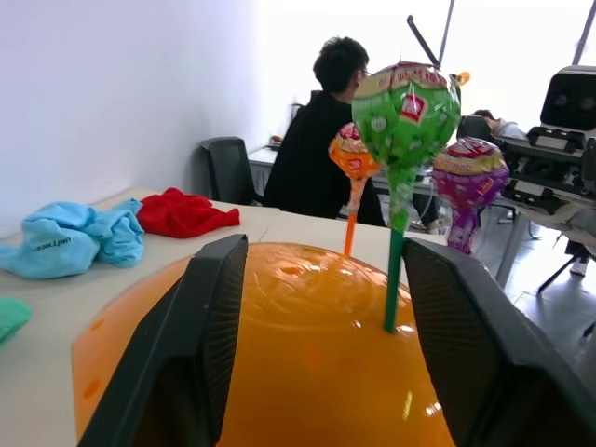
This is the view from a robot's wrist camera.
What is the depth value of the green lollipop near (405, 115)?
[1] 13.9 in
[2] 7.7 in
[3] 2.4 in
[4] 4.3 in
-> [4]
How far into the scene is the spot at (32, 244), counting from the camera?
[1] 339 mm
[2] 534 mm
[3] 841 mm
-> [2]
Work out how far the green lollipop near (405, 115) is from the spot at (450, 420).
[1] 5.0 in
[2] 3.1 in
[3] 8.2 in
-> [2]
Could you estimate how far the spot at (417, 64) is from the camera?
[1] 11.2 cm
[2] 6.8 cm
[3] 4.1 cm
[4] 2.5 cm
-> [1]
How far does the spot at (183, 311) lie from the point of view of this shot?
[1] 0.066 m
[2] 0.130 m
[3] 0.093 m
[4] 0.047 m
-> [1]
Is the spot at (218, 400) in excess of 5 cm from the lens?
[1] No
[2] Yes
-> [2]
